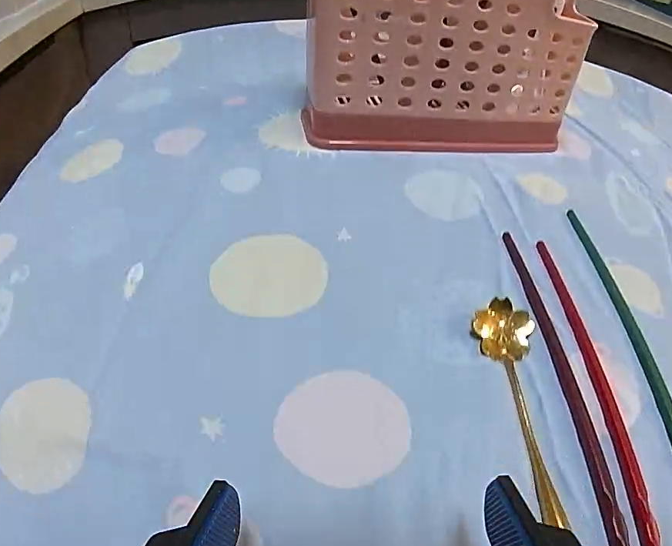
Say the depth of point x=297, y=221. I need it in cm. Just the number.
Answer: 24.1
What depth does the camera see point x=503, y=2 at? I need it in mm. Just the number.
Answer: 232
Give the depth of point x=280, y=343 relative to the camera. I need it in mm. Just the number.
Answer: 187
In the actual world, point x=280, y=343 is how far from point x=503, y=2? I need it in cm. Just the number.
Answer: 22.6
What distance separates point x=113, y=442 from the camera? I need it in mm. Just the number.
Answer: 154
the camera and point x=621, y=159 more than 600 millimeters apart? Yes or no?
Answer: No.
